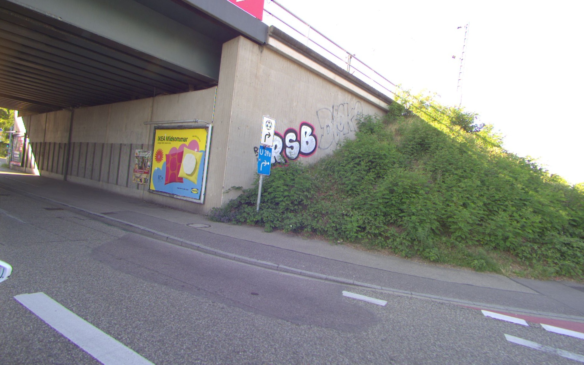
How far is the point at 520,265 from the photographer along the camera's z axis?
7487 mm

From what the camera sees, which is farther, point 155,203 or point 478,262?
point 155,203

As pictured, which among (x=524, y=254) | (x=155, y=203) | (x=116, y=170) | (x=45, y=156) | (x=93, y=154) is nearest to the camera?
(x=524, y=254)

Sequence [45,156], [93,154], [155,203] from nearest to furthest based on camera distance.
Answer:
1. [155,203]
2. [93,154]
3. [45,156]

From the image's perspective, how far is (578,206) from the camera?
1087cm

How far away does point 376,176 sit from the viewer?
1081 cm

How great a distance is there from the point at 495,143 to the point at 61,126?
25890 millimetres

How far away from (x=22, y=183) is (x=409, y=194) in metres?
18.9

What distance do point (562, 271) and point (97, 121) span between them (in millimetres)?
20701

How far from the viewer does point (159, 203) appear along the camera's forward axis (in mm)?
12529

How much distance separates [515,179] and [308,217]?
268 inches

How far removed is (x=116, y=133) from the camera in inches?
603

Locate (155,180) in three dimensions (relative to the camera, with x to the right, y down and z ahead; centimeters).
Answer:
(-579, -42, 1264)

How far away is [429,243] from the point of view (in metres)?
7.51

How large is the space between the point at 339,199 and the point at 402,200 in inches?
83.4

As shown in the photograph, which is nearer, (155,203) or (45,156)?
(155,203)

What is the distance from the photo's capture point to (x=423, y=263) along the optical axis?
7.29 m

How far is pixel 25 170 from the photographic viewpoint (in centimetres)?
2498

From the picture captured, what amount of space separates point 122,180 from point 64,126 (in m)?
9.29

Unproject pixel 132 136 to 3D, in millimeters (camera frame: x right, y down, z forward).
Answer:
(-7667, -2502, 14302)

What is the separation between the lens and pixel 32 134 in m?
24.2

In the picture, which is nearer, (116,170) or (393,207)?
(393,207)

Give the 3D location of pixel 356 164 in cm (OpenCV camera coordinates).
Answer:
(239, -95, 1133)
